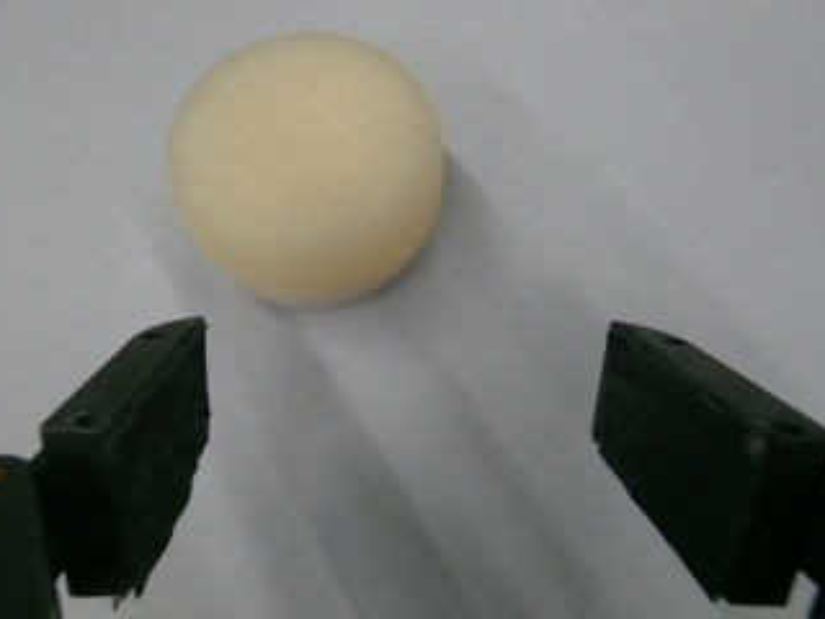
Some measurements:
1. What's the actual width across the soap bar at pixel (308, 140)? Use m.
around 0.062 meters
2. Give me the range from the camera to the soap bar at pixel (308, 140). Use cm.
around 12.1 centimeters
